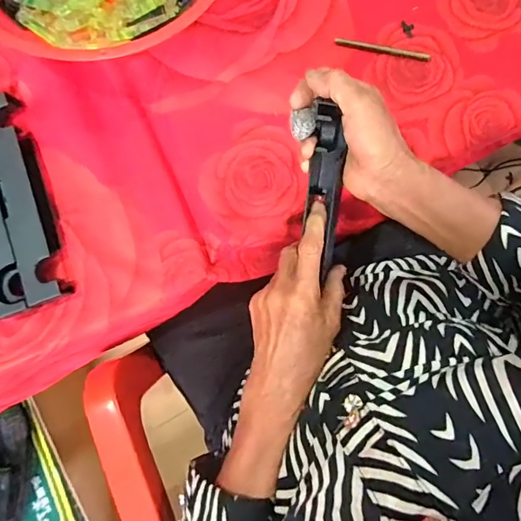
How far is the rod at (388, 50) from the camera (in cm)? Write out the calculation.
Endpoints: (333, 41), (430, 58)
Real span ~ 9.9 cm
Span in pixels = sqrt((430 - 333)**2 + (58 - 41)**2) = 98 px
Focal length ~ 430 px
Distance from the camera = focal length * real span / span in pixels = 430 * 9.9 / 98 = 43.4 cm
